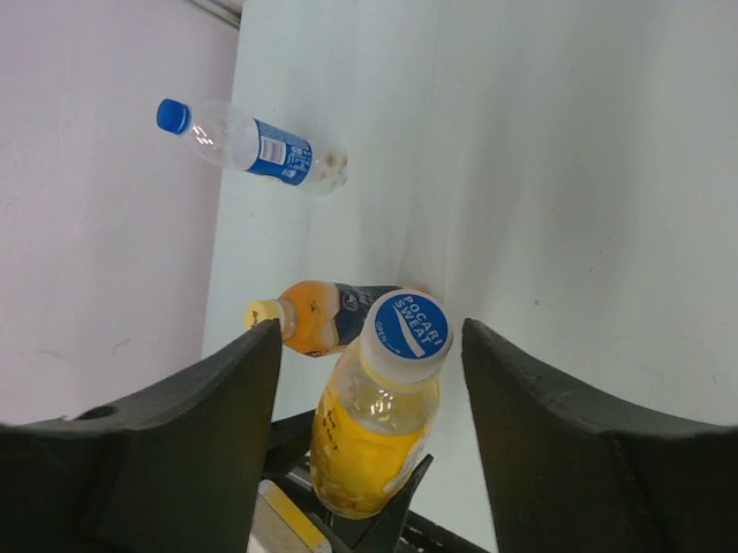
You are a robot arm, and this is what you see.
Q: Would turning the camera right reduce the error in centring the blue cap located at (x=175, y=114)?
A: No.
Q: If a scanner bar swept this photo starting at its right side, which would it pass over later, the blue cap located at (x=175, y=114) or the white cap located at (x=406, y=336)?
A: The blue cap.
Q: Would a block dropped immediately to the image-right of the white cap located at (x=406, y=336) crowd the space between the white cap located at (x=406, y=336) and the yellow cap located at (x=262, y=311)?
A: No.
